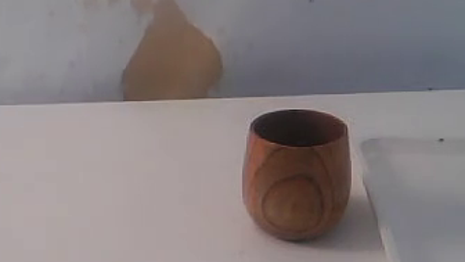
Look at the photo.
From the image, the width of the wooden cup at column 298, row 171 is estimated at 7.2 cm.
